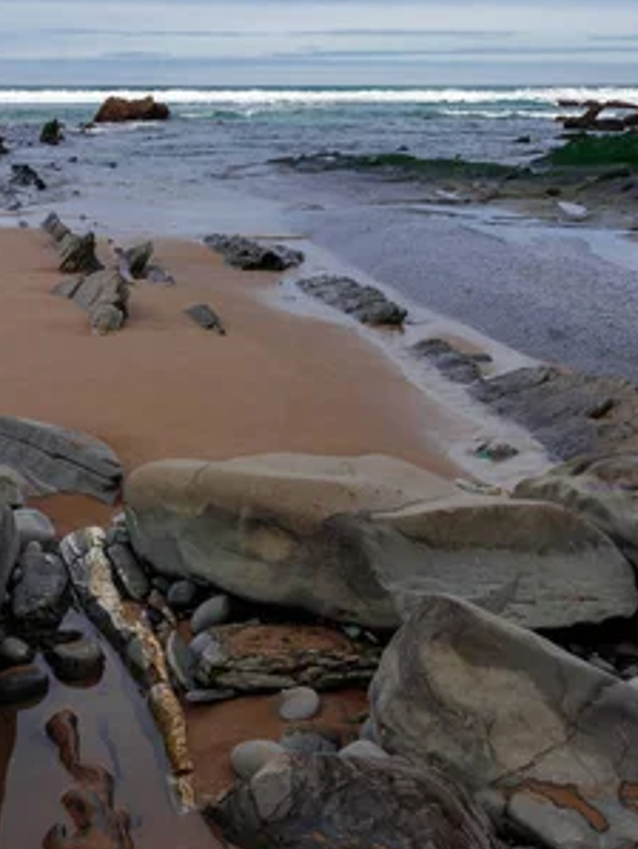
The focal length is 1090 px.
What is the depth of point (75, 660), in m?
4.344
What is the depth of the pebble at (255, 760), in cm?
370.1
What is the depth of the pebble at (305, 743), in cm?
381.4
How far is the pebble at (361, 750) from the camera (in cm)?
343.4
